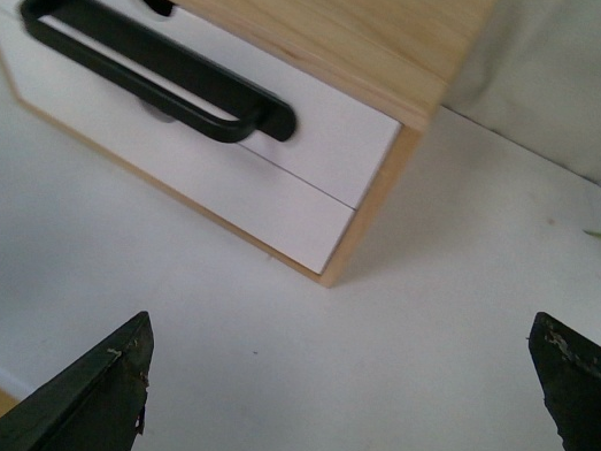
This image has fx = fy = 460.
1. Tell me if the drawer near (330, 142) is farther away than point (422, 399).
no
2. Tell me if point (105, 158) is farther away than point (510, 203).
no
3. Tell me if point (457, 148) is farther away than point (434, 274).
yes
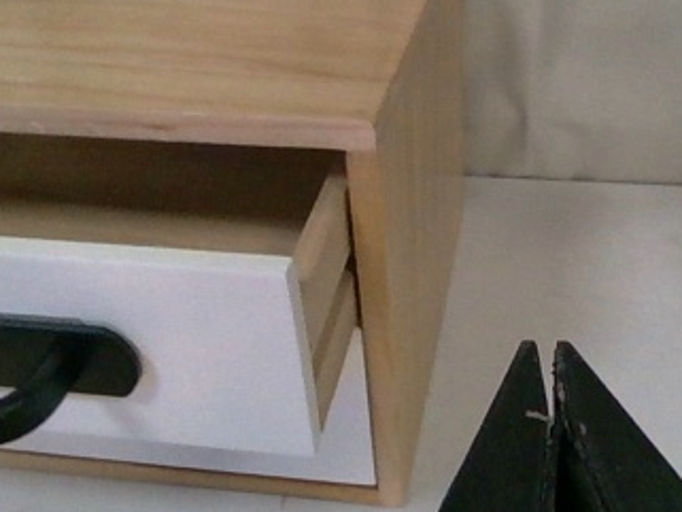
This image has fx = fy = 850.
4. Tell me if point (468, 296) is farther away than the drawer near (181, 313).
yes
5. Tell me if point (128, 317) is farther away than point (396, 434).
no
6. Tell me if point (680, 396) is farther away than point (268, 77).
yes
